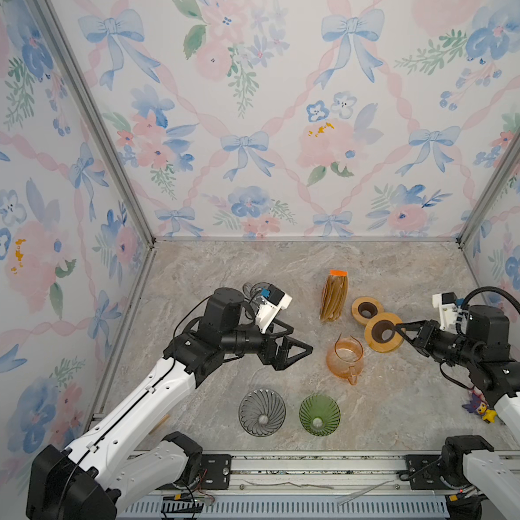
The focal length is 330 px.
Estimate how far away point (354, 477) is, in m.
0.76
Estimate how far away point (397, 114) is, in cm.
93.3
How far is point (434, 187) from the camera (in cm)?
112.0
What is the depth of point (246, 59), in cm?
83.1
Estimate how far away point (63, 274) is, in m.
0.79
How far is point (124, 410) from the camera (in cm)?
45.7
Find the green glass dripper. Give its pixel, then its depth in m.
(319, 415), 0.821 m
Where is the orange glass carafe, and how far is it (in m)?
(342, 362), 0.952 m
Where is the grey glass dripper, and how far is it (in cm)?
(263, 412), 82.3 cm
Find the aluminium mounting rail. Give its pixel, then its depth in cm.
(223, 475), 74.8 cm
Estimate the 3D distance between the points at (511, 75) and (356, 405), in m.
0.95
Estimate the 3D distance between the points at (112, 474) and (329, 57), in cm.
95.8
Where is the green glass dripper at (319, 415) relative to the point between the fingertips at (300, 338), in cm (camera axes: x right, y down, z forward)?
5.0, 21.4, 10.7
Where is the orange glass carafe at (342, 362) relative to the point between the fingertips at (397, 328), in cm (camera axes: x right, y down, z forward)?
-10.0, 13.0, 17.6
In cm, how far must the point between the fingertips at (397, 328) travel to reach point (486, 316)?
21.8
